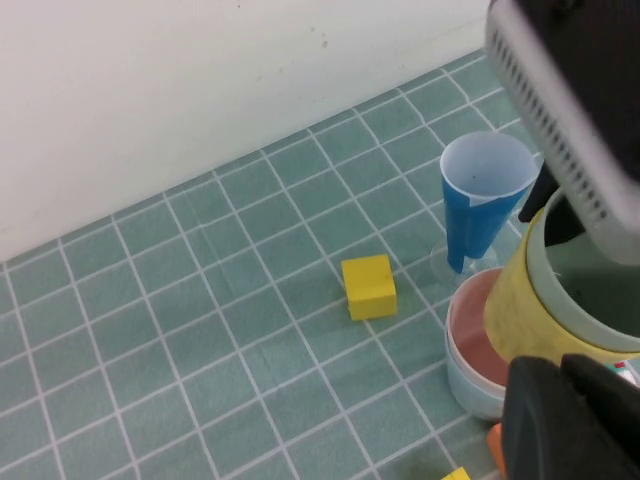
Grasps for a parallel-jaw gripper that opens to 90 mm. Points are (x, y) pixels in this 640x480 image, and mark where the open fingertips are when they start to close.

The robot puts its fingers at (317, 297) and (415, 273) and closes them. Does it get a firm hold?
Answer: No

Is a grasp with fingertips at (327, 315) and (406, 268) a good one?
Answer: No

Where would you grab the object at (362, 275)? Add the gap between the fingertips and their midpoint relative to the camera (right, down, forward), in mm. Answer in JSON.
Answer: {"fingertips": [[359, 256], [376, 336]], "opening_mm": 72, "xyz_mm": [36, 38, 479]}

